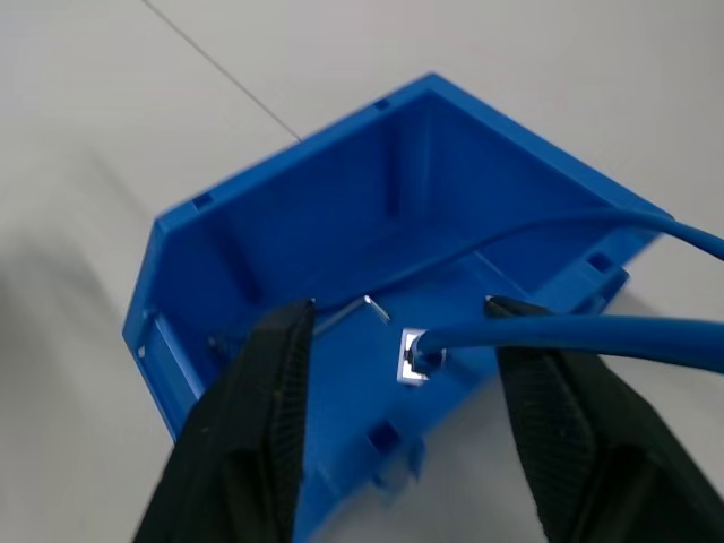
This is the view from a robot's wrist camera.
Estimate how far from the lens the spot at x=582, y=475 is.
Around 6.3 cm.

Estimate how far from the lens the spot at x=279, y=336 is.
Around 7.7 cm.

Estimate how far from the lens the spot at x=551, y=505 is.
Around 7.2 cm.

Estimate how far from the lens the spot at x=247, y=376 is.
Around 6.8 cm.

Estimate how far from the lens the spot at x=367, y=296 is.
Around 21.7 cm.

